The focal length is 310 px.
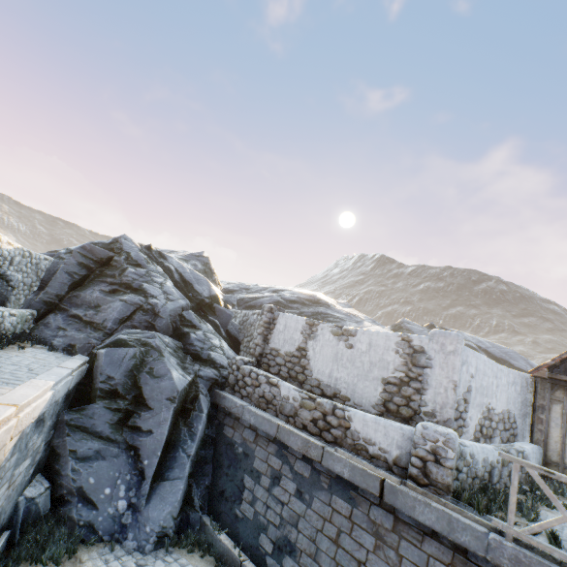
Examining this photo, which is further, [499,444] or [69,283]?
[69,283]

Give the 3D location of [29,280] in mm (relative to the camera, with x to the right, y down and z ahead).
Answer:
(-9696, -79, 11756)

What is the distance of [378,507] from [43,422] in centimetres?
696

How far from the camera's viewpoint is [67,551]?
653cm

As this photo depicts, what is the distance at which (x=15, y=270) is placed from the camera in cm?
1048

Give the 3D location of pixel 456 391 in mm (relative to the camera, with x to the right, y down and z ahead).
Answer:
(3938, 2463, 7108)

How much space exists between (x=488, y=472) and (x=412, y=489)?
2.46 meters

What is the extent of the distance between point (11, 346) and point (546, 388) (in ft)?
51.7

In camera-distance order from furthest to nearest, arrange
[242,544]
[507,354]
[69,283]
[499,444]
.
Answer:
[507,354], [69,283], [499,444], [242,544]

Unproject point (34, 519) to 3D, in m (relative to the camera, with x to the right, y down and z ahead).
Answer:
(-5.57, 5.31, 6.95)

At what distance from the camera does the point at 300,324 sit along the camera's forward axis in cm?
1033

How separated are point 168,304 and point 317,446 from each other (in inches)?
269

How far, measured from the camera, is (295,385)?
31.9 ft

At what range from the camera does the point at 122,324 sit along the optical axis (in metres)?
10.2

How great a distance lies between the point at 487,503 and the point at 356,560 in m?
2.64

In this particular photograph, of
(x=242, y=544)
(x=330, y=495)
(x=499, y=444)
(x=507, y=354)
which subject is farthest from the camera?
(x=507, y=354)

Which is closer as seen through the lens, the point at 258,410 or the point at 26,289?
the point at 258,410

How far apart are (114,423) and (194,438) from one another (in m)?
2.15

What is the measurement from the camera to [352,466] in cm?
653

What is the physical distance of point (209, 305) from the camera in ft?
42.8

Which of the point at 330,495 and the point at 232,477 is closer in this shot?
the point at 330,495

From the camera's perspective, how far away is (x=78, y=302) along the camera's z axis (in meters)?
11.2

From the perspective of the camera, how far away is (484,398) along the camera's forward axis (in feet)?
26.3
